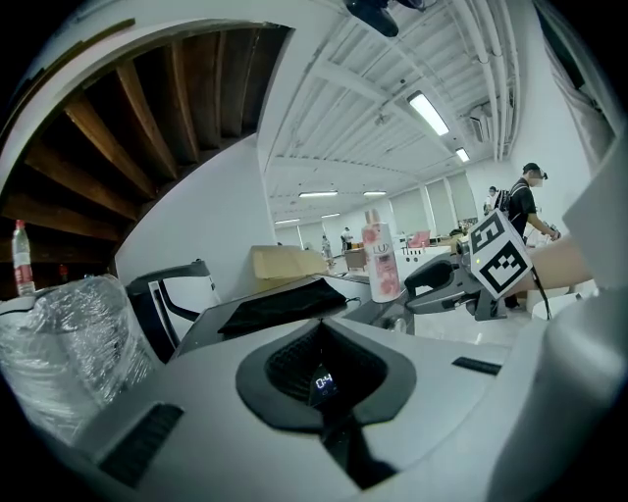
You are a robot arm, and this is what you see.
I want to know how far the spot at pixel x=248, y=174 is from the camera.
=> 1502 mm.
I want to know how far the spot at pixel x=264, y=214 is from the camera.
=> 1607 mm.
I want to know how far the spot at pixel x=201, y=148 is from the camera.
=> 1110 mm.
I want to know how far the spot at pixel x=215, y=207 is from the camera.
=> 1304 mm.
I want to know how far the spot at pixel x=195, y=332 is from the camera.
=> 337 mm.
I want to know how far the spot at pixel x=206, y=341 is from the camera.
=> 284 mm.
